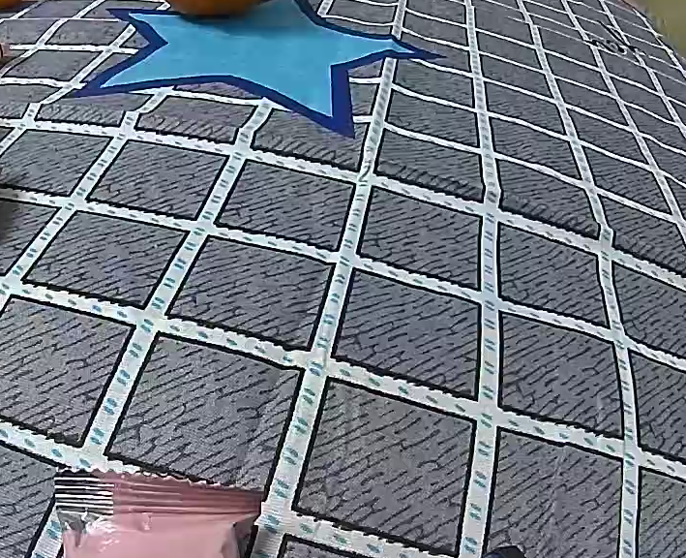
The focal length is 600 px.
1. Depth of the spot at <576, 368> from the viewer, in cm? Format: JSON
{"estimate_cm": 15.5}
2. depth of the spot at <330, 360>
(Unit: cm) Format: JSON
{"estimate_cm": 14.2}
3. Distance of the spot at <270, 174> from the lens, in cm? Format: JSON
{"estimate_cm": 19.1}
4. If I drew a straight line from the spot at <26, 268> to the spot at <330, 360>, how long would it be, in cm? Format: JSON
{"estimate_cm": 8.6}
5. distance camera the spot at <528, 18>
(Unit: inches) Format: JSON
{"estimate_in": 14.7}
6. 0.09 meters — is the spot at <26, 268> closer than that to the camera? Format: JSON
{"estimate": false}
